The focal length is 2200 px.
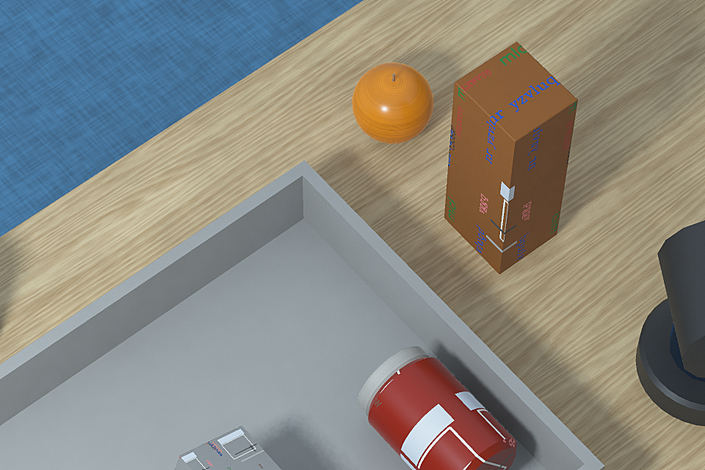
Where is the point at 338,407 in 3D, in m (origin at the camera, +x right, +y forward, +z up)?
(-0.012, 1.949, -0.152)

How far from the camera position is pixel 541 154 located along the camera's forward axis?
190.1 centimetres

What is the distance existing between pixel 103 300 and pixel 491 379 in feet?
1.133

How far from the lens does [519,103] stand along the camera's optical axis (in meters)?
1.868

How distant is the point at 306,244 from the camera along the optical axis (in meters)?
2.040

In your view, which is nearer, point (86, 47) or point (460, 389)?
point (460, 389)

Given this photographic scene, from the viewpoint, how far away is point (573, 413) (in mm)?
1951

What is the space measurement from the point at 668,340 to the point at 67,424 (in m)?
0.537

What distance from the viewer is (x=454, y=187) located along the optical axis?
200.1cm

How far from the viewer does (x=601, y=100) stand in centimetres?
213.5

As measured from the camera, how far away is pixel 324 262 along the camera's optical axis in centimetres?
203.0

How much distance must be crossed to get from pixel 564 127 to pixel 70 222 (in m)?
0.482

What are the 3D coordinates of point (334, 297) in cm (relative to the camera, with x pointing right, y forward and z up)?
(-1.6, 201.0, -5.7)

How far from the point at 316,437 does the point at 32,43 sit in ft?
4.537

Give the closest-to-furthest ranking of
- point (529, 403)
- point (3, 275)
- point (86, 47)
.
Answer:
point (529, 403)
point (3, 275)
point (86, 47)

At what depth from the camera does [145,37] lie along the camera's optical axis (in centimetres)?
317.5

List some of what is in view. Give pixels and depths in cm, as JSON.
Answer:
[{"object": "jar", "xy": [432, 416], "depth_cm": 185.5}]
